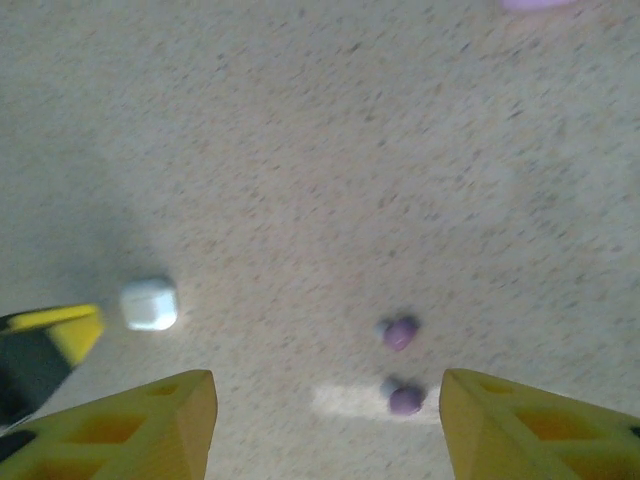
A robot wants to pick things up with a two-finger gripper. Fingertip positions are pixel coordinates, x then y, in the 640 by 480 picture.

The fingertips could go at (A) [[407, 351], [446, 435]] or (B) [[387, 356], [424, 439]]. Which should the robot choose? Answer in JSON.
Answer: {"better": "B", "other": "slips"}

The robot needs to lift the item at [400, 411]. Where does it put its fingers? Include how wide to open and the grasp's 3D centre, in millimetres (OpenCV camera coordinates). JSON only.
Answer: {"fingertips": [[396, 370], [416, 424]], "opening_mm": 36, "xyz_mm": [54, 97, 246]}

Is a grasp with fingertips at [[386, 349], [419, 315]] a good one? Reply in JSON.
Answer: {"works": true}

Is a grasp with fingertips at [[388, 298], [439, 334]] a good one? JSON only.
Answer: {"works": false, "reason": "slips"}

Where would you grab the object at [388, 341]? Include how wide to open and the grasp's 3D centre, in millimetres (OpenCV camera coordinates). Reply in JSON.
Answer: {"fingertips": [[378, 313], [427, 351]], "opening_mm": 37, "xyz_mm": [50, 54, 242]}

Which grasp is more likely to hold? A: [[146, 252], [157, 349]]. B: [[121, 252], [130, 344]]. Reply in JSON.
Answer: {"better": "A", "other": "misses"}

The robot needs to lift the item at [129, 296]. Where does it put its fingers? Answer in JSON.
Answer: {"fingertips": [[150, 266], [160, 336]]}

